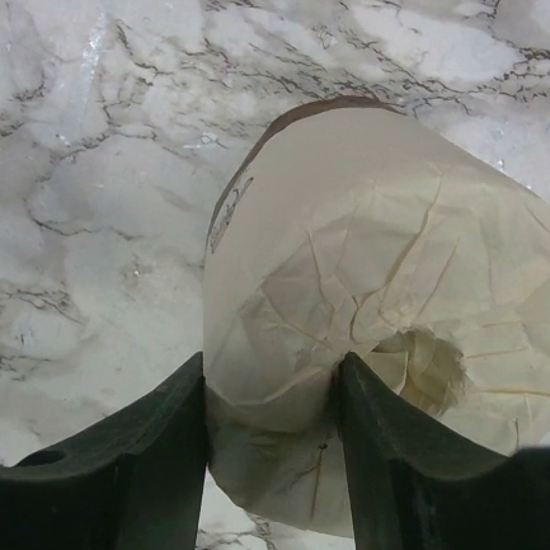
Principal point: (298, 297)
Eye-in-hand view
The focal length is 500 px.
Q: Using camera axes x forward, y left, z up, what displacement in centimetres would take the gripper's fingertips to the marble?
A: (8.4, 10.0, 9.9)
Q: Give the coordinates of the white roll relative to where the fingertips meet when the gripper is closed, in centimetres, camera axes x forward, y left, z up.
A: (-2.5, -2.3, 3.4)
